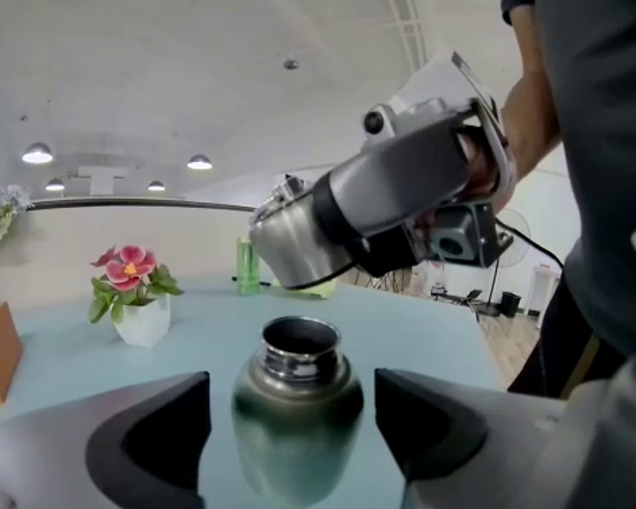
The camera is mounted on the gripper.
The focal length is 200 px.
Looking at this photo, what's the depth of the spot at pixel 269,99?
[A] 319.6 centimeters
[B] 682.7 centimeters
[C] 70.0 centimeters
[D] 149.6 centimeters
A
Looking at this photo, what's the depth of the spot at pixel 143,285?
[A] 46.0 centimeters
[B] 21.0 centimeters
B
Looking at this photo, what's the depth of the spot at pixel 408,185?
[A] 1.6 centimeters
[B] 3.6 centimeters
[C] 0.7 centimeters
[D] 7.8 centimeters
D
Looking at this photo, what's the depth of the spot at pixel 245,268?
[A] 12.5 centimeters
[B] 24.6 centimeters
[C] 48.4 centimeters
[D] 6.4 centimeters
C
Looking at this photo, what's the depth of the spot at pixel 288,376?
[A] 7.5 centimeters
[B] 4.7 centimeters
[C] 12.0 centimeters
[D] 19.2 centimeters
A
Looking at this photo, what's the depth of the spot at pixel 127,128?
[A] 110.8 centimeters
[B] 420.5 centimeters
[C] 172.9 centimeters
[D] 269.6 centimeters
D
